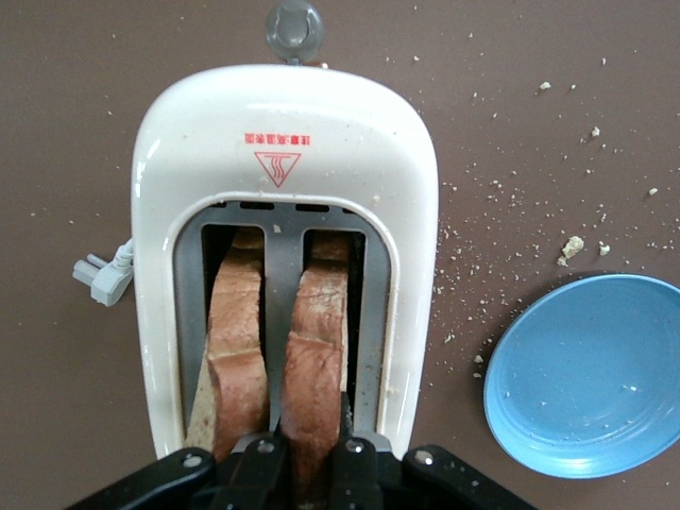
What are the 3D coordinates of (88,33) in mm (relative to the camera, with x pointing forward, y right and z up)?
(281, -176, 156)

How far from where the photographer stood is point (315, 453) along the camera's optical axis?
0.121 metres

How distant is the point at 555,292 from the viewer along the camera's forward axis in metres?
0.318

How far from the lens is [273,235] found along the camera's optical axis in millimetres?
166

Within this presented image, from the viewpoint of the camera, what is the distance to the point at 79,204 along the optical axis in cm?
31.4

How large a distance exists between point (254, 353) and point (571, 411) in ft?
1.168

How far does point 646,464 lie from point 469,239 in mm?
303

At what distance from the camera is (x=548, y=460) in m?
0.374

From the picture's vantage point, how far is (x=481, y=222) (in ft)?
1.075

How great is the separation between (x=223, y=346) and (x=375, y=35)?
0.817 ft

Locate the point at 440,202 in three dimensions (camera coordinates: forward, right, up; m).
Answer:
(0.322, 0.076, 0.045)

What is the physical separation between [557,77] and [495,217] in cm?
11.0

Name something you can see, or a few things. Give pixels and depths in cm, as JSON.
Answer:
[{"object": "slice", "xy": [317, 356], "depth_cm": 13.0}, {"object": "blue plate", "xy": [590, 372], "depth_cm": 36.3}]

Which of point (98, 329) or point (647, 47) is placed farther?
point (98, 329)

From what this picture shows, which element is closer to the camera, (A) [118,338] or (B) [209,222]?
(B) [209,222]

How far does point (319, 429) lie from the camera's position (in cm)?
12.2

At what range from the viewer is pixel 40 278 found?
33.1 cm

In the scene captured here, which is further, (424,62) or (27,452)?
(27,452)
